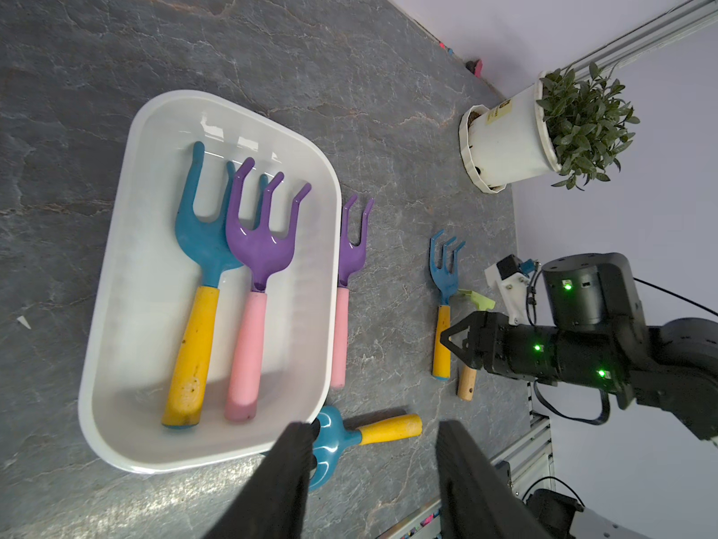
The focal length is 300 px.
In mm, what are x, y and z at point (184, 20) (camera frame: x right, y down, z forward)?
(-161, -216, 283)

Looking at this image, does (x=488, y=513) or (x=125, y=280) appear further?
(x=125, y=280)

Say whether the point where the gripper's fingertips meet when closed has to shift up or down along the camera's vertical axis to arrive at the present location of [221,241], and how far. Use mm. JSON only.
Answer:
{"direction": "up", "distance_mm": 72}

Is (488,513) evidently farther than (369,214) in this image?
No

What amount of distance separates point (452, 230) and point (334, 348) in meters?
0.303

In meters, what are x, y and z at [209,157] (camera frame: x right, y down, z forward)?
(-0.137, -0.096, 0.282)

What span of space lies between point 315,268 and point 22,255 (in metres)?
0.203

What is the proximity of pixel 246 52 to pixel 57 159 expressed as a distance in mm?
194

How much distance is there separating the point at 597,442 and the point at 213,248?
805mm

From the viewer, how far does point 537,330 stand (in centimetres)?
32.0

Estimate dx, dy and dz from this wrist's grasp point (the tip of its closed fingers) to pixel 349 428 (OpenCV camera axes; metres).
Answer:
(-0.013, 0.121, 0.254)

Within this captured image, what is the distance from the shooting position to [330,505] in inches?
12.87

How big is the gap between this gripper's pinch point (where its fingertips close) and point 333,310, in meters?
0.182

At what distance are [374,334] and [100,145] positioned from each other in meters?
0.312

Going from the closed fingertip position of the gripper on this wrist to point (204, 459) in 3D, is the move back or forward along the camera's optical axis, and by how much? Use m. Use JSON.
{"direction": "forward", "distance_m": 0.106}

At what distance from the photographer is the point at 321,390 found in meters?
0.262

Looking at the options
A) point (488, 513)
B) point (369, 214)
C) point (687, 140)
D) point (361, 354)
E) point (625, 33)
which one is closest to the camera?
point (488, 513)

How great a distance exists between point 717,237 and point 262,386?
746 millimetres

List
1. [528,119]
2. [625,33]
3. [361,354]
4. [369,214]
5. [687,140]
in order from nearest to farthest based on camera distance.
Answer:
[361,354] → [369,214] → [528,119] → [687,140] → [625,33]

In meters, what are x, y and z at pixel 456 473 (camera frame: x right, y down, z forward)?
(0.024, 0.046, 0.073)

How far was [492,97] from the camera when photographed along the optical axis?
2.163 ft

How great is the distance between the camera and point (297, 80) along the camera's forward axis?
1.155 feet

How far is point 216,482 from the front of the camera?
0.264 meters

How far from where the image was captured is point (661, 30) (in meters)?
0.547

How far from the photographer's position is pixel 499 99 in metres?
0.686

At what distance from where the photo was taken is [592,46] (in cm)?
61.3

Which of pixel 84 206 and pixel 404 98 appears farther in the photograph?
pixel 404 98
